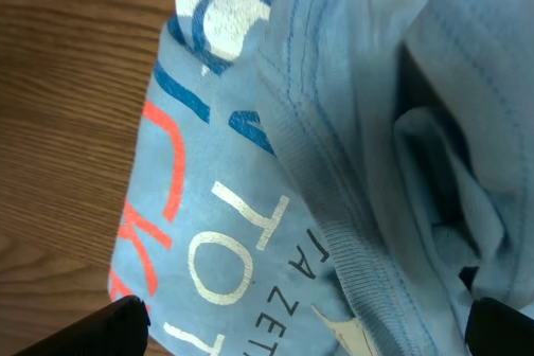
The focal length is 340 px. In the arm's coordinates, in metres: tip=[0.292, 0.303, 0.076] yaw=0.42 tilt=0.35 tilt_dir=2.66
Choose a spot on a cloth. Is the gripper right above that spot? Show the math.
Cloth: at (318, 197)
Where the gripper would land: (331, 260)
Error right in the picture ≈ -0.001 m
Error up in the picture ≈ 0.029 m
Picture right, in the arm's axes = (cos(yaw), sin(yaw)) = (cos(0.42), sin(0.42)) = (0.913, 0.408)
Picture up, in the arm's axes = (-sin(yaw), cos(yaw)) = (-0.408, 0.913)
Move = error right × picture right + error up × picture up = -0.001 × (0.913, 0.408) + 0.029 × (-0.408, 0.913) = (-0.013, 0.026) m
Target = tip + move = (0.292, 0.303) + (-0.013, 0.026) = (0.279, 0.329) m
Length of the move = √((-0.013)² + 0.026²) = 0.029 m
Lined up (within 0.02 m)? 0.029 ≥ 0.02, so no
